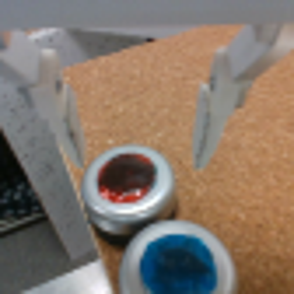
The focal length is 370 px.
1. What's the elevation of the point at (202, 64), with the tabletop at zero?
0.0 centimeters
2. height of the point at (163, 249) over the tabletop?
4.5 centimeters
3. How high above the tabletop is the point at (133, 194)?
4.0 centimeters
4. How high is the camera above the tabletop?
24.2 centimeters
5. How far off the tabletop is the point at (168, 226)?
3.8 centimeters
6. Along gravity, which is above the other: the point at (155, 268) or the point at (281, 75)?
the point at (155, 268)
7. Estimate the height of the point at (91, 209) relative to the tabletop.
3.2 centimeters
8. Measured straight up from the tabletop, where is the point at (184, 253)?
4.7 centimeters
